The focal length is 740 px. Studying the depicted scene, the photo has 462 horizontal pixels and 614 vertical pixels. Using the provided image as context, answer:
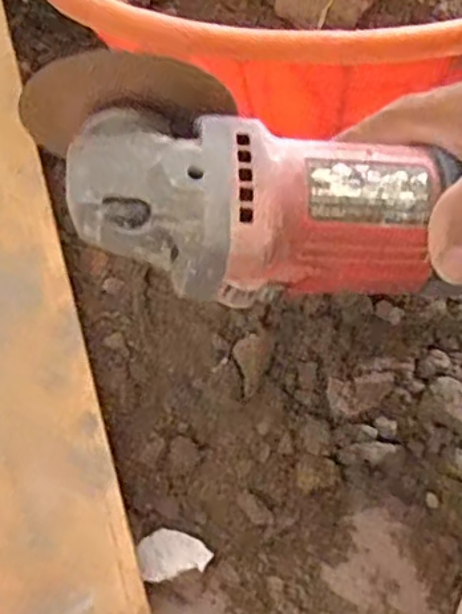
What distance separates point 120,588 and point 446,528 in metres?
0.20

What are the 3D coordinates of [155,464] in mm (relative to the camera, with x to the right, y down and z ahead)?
(-46, 96, 461)

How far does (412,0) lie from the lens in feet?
1.57

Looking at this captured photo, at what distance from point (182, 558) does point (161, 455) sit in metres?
0.06

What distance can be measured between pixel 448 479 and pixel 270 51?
0.890 feet

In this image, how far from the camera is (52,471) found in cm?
43.6

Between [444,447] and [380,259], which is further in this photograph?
[444,447]

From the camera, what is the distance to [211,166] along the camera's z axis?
0.28 m

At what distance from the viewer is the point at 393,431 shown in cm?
46.3

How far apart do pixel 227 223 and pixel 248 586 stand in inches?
10.46

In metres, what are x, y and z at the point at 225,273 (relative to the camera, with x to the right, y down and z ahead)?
(-0.002, -0.013, 0.285)

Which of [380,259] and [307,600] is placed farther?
[307,600]

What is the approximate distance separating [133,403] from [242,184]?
0.22 m

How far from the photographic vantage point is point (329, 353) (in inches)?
18.19

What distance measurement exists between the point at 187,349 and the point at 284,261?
0.19 m

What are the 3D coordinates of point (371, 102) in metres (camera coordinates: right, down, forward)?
(0.079, -0.116, 0.415)

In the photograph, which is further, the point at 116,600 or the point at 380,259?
the point at 116,600

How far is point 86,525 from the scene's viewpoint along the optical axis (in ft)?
1.43

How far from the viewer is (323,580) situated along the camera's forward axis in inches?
18.11

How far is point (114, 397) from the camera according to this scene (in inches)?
18.05

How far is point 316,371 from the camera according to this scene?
46.4 centimetres
